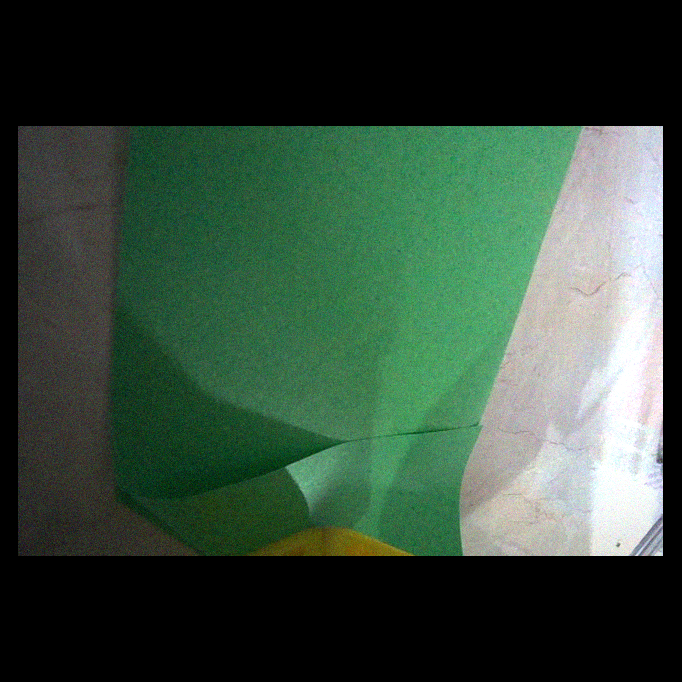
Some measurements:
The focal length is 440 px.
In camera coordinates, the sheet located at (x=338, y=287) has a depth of 3 in.
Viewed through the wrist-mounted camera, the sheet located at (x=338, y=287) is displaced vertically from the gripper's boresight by 2 in up.
